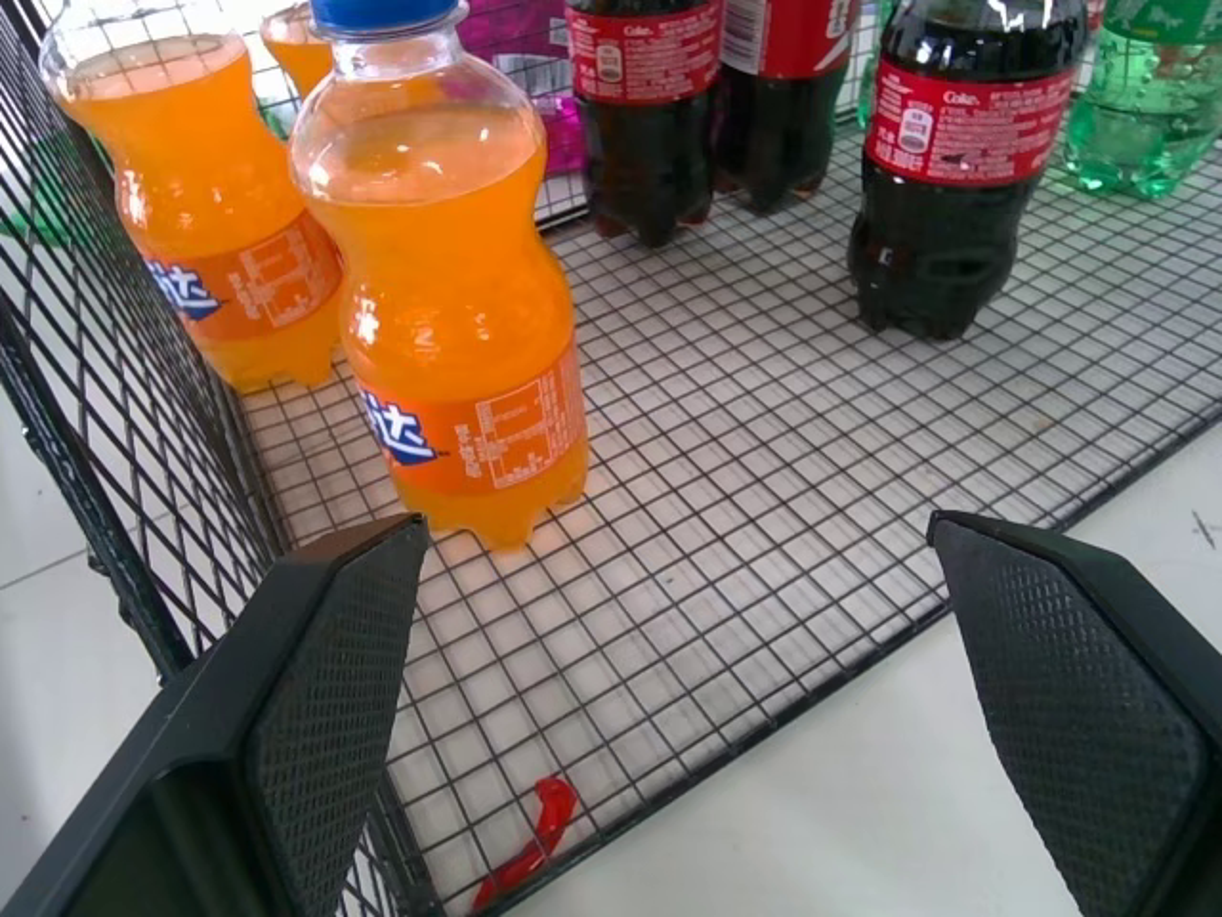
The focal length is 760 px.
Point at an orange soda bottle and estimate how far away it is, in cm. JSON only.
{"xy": [445, 287], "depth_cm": 17.4}
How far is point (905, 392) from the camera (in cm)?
28.2
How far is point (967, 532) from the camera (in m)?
0.09
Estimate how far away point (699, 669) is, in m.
0.21
